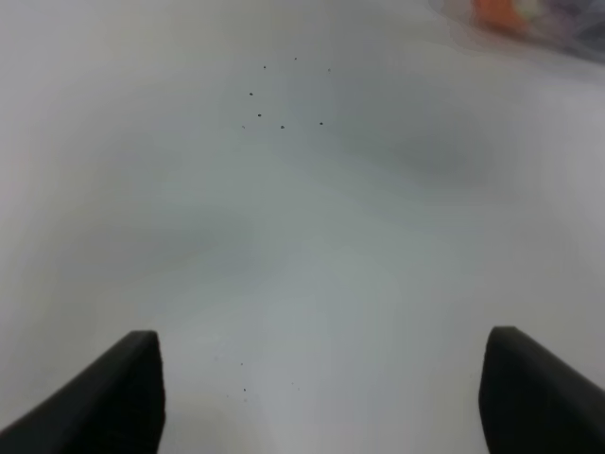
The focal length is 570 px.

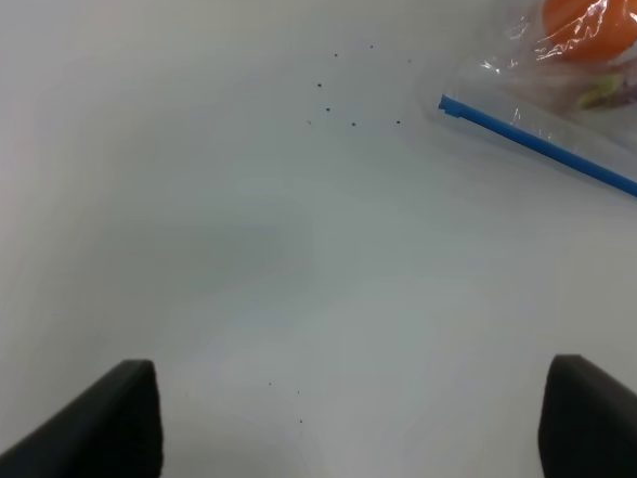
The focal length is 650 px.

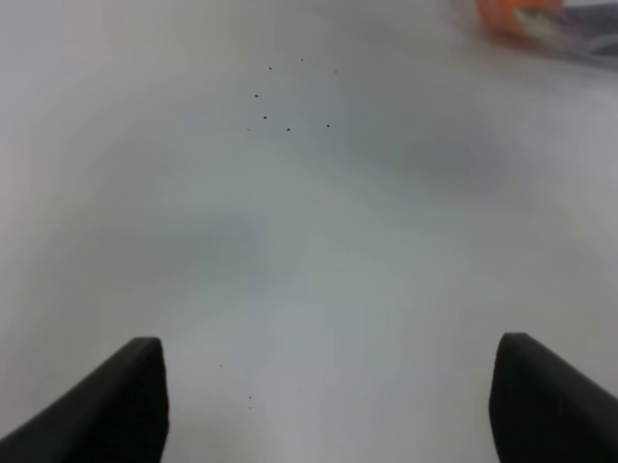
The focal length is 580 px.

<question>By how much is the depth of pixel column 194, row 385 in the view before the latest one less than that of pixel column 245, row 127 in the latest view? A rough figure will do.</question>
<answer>6 centimetres.</answer>
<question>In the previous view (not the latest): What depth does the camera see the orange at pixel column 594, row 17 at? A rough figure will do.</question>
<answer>Around 37 centimetres.</answer>
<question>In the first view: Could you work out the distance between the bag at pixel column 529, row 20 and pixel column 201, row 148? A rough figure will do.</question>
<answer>Around 25 centimetres.</answer>
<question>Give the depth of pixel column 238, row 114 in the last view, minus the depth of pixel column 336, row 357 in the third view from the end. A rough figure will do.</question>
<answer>7 centimetres.</answer>
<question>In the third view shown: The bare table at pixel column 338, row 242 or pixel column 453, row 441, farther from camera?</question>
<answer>The bare table at pixel column 338, row 242.</answer>
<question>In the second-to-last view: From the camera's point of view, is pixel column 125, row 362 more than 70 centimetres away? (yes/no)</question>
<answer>No.</answer>
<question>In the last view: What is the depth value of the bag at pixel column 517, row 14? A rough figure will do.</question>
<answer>Around 41 centimetres.</answer>
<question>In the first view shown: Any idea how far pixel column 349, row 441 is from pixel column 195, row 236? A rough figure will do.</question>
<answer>Around 15 centimetres.</answer>
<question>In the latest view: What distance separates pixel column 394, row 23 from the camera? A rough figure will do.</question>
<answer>Around 42 centimetres.</answer>
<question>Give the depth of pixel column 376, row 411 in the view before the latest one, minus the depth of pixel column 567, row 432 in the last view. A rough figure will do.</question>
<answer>23 centimetres.</answer>
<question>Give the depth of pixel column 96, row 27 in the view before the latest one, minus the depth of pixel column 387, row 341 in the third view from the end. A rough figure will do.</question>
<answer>9 centimetres.</answer>
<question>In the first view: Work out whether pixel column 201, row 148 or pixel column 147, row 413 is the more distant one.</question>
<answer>Pixel column 201, row 148.</answer>
